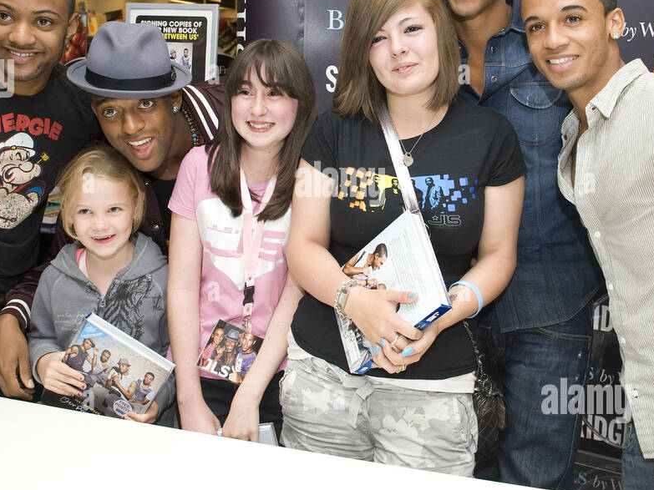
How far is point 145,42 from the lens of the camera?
7.99 ft

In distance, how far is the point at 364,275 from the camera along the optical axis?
1850 millimetres

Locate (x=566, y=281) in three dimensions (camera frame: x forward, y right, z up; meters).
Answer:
(2.35, 0.72, -0.11)

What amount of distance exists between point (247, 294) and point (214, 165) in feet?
1.20

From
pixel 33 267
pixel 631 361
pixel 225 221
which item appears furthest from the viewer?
pixel 33 267

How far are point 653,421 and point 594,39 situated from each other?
2.89 ft

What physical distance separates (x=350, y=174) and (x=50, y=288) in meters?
0.97

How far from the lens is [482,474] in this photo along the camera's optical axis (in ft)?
8.40

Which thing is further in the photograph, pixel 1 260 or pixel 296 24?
pixel 296 24

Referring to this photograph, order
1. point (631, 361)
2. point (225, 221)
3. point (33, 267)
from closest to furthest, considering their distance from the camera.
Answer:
point (631, 361) → point (225, 221) → point (33, 267)

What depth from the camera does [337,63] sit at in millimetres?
2923

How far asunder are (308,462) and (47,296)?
1.25 m

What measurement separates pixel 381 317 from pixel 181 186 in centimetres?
76

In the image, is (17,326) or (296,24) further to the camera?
(296,24)

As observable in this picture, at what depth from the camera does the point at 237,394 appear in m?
2.08

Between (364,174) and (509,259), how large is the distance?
414 millimetres

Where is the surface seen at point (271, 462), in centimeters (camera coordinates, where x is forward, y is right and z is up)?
(134, -9, -37)

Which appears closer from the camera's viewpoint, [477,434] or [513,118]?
[477,434]

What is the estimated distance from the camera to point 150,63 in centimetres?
238

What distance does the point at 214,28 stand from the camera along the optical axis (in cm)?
314

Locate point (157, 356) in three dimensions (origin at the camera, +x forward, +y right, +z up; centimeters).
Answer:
(199, -42, -28)

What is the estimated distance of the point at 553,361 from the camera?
2359mm

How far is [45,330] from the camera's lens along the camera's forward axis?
229 cm
